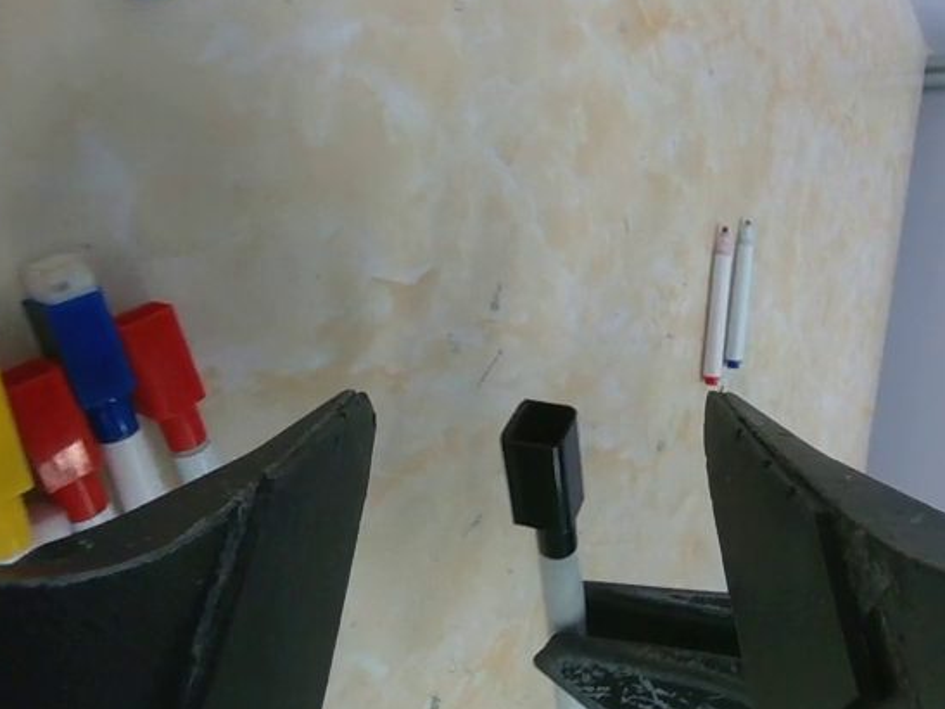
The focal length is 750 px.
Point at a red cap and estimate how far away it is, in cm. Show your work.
Position in the image: (170, 383)
Edge pixels: (139, 306), (188, 450)
Apparent size = √((188 − 139)² + (450 − 306)²) = 152 px
Real size ≈ 3.5 cm
Distance = focal length × real size / apparent size = 750 × 3.5 / 152 = 17.3 cm
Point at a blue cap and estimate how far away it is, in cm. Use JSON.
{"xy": [73, 322], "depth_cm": 14.7}
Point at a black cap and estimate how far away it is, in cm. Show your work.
Position in the image: (541, 433)
Edge pixels: (509, 483), (581, 475)
Apparent size = √((581 − 509)² + (483 − 475)²) = 72 px
Real size ≈ 1.4 cm
Distance = focal length × real size / apparent size = 750 × 1.4 / 72 = 14.6 cm
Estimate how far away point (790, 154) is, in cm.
48.1
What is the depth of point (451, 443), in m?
0.26
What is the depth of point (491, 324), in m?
0.27
